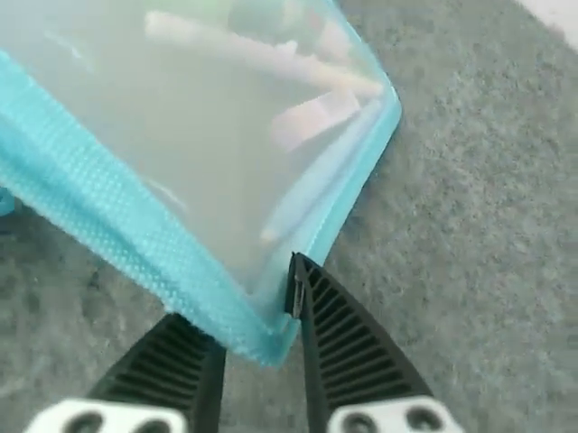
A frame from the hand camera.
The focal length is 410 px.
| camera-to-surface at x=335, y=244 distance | 21.1 cm |
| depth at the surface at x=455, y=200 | 24.1 cm |
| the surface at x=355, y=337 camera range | 9.7 cm |
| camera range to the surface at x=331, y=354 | 9.4 cm |
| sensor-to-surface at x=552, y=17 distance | 30.7 cm |
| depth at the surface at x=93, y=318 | 17.0 cm |
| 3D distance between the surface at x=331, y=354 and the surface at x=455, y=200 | 17.5 cm |
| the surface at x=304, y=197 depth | 19.6 cm |
